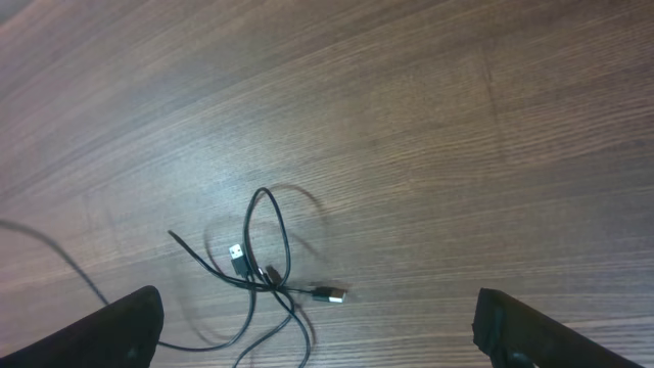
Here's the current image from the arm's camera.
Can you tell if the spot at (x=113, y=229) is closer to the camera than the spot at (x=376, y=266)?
no
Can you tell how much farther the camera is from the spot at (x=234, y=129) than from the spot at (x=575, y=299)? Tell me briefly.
Approximately 0.101 m.
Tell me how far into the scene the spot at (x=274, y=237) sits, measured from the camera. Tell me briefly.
0.330 m or so.
